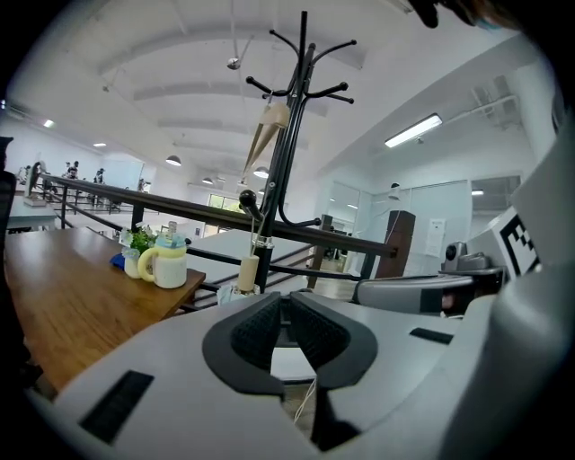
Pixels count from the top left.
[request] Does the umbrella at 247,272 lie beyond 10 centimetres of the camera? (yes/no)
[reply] Yes
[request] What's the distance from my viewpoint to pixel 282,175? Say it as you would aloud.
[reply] Twenty-eight centimetres
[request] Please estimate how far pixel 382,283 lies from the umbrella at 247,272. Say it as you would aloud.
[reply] Twenty centimetres
